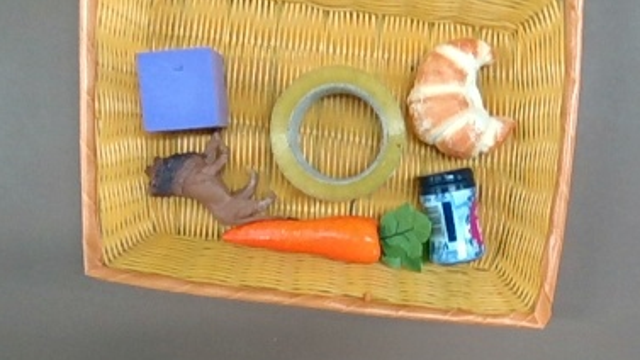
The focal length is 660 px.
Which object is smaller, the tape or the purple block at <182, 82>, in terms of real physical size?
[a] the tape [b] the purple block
b
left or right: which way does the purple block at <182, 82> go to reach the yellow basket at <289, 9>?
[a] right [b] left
a
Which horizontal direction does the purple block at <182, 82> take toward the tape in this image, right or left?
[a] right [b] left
a
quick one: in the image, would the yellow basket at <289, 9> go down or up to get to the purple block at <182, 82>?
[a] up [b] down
b
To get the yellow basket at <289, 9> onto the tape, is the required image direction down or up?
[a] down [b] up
a
